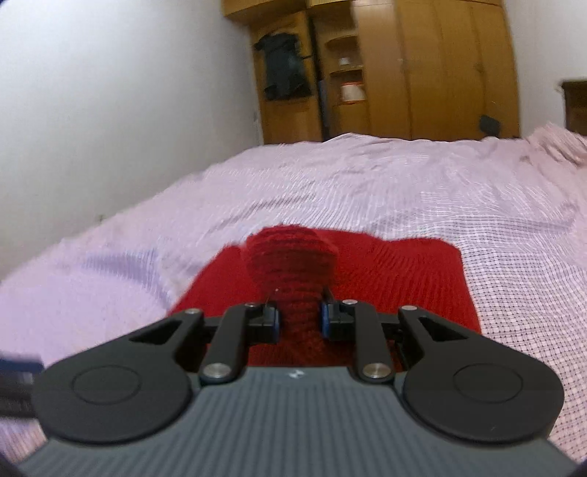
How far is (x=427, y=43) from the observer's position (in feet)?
6.344

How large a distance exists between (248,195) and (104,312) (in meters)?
0.435

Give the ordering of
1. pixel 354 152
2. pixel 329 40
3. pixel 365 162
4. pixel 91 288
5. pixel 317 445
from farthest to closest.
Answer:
pixel 329 40 > pixel 354 152 > pixel 365 162 > pixel 91 288 > pixel 317 445

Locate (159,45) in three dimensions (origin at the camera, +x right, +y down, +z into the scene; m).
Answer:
(-1.186, -1.566, 1.717)

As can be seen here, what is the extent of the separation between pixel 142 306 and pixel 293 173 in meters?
0.597

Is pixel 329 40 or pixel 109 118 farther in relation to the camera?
pixel 329 40

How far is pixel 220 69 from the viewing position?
8.383 feet

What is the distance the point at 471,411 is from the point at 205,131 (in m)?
2.797

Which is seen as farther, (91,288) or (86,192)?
(86,192)

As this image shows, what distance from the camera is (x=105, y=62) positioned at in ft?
4.249

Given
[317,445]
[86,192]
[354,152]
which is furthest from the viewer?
[86,192]

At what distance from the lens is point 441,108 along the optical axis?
216.9cm

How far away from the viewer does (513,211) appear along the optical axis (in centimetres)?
38.3

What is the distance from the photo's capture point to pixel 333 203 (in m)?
0.547

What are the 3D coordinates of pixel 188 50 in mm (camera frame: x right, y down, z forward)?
(-1049, -1710, 2053)

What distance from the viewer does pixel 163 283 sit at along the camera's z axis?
0.307 meters

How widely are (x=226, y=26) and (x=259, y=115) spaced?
50.96 inches

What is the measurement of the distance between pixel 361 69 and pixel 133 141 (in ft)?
7.634

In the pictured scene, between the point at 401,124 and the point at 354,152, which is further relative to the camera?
the point at 401,124

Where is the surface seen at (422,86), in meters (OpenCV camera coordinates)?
(1.183, -1.357, 2.140)

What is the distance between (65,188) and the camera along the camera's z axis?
47.59 inches

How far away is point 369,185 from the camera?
63.1 cm

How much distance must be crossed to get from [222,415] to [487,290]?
30.2 cm
